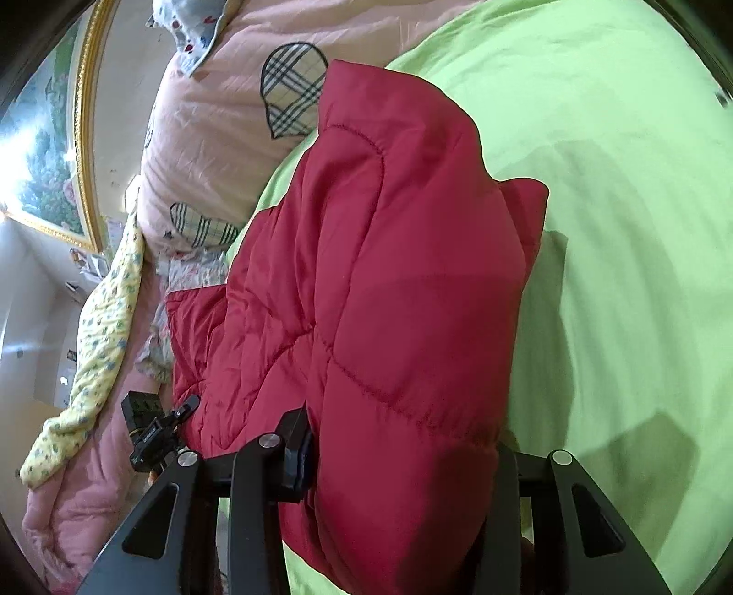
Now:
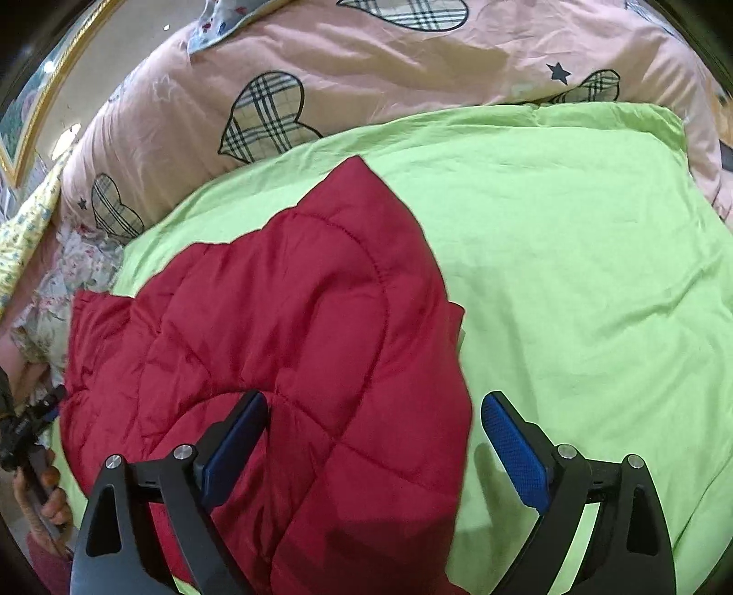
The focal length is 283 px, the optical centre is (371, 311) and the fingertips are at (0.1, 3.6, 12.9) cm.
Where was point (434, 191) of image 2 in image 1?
[499, 92]
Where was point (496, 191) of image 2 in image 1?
[563, 72]
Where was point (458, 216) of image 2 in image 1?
[534, 112]
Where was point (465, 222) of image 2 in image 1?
[544, 116]
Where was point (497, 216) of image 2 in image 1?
[576, 100]
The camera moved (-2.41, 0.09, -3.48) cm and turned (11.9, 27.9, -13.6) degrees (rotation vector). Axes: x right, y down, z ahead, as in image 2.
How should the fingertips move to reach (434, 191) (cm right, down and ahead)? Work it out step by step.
Same point in image 1: (499, 92)
Lens distortion: too large to triangulate
Depth ≈ 29.6 cm
Right of the camera ≈ 7.2 cm
Down from the camera ≈ -13.7 cm
From the fingertips = (right, down, depth) - fingertips = (7.2, -13.7, 29.6) - (0.1, 3.6, 12.9) = (7.1, -17.3, 16.7) cm
Between the fingers? no
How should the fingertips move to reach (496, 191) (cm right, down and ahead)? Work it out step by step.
Same point in image 1: (563, 72)
Lens distortion: too large to triangulate
Depth ≈ 26.8 cm
Right of the camera ≈ 13.6 cm
Down from the camera ≈ -13.2 cm
From the fingertips = (right, down, depth) - fingertips = (13.6, -13.2, 26.8) - (0.1, 3.6, 12.9) = (13.5, -16.8, 13.9) cm
Between the fingers? no
